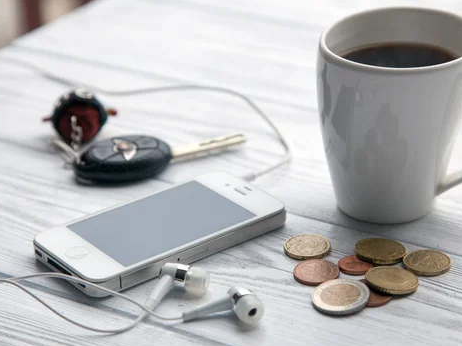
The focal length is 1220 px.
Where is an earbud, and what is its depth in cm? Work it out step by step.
Location: (233, 303)
Opposite edges: (183, 313), (261, 304)
Size in the image = √((261 − 183)² + (313 − 304)²) = 79 px
Actual size ≈ 3.5 cm
Depth = focal length × actual size ÷ size in the image = 1220 × 3.5 ÷ 79 = 54.1 cm
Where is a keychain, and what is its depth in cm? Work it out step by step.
Location: (116, 149)
Opposite edges: (44, 119), (244, 141)
Size in the image = √((244 − 44)² + (141 − 119)²) = 201 px
Actual size ≈ 11.0 cm
Depth = focal length × actual size ÷ size in the image = 1220 × 11.0 ÷ 201 = 66.8 cm
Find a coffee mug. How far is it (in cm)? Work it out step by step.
Location: (401, 111)
Opposite edges: (377, 221), (421, 9)
Size in the image = √((421 − 377)² + (221 − 9)²) = 217 px
Actual size ≈ 10.5 cm
Depth = focal length × actual size ÷ size in the image = 1220 × 10.5 ÷ 217 = 59.0 cm
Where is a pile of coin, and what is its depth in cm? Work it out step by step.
Location: (361, 265)
Opposite edges: (295, 271), (449, 267)
Size in the image = √((449 − 295)² + (271 − 267)²) = 154 px
Actual size ≈ 7.3 cm
Depth = focal length × actual size ÷ size in the image = 1220 × 7.3 ÷ 154 = 57.8 cm
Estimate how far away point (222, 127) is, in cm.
71.6
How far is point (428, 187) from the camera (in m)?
0.606
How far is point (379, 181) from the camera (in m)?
0.597
